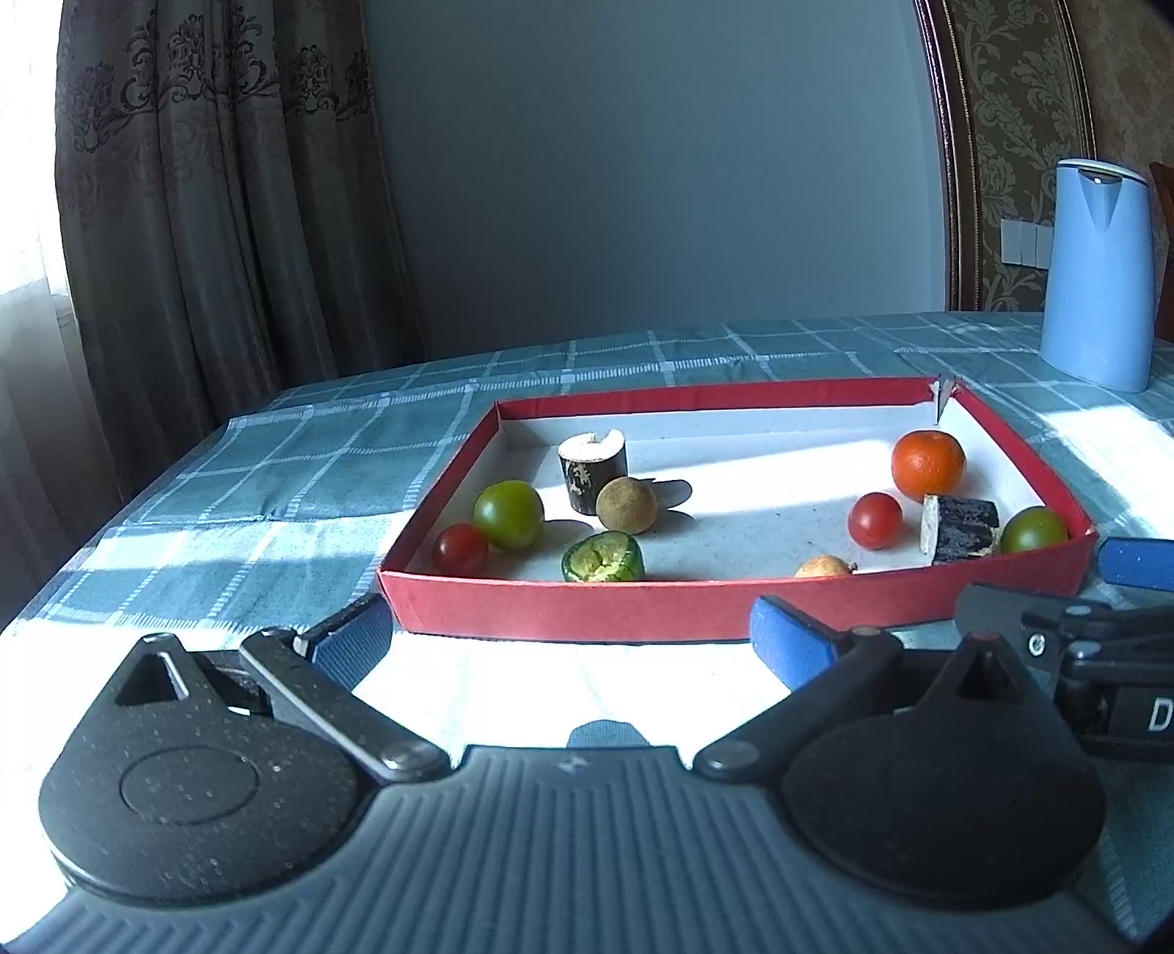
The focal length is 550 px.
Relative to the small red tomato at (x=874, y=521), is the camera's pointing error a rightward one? no
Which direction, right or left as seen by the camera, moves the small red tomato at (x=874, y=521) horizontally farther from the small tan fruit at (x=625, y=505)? right
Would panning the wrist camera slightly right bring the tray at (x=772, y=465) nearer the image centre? yes
